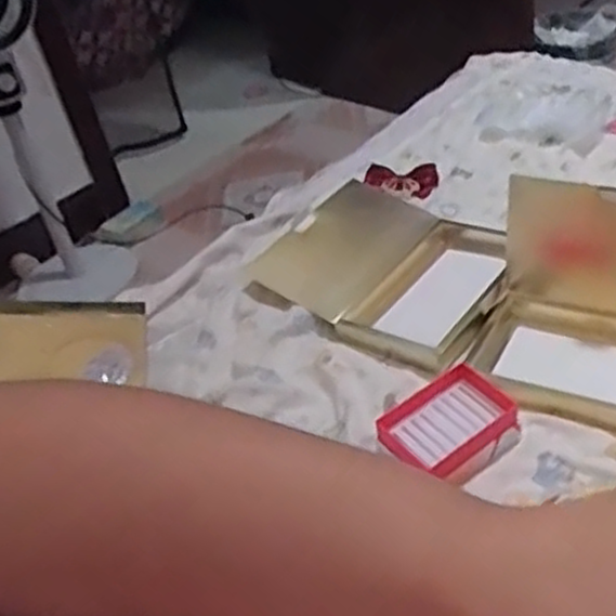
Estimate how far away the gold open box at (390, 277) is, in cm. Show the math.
Edges: (262, 252), (479, 333)
Actual span ≈ 27.4 cm
Span in the image = √((479 − 262)² + (333 − 252)²) = 232 px
Focal length ≈ 820 px
Depth = focal length × actual span ÷ span in the image = 820 × 27.4 ÷ 232 = 96.8 cm
